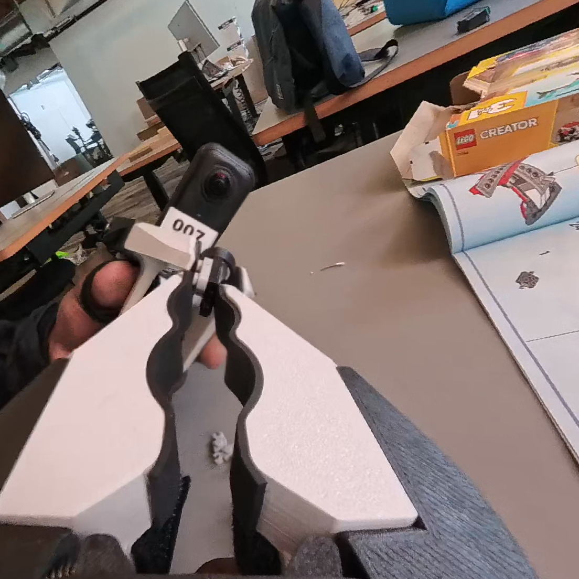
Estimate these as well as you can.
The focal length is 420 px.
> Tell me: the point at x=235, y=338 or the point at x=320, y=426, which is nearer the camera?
the point at x=320, y=426
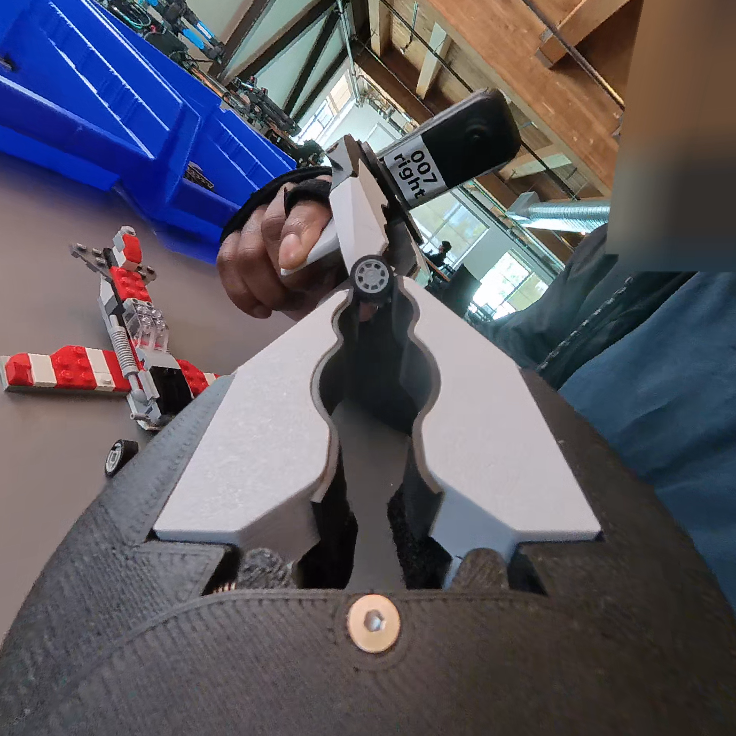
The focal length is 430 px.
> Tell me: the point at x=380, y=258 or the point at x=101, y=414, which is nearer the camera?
the point at x=380, y=258
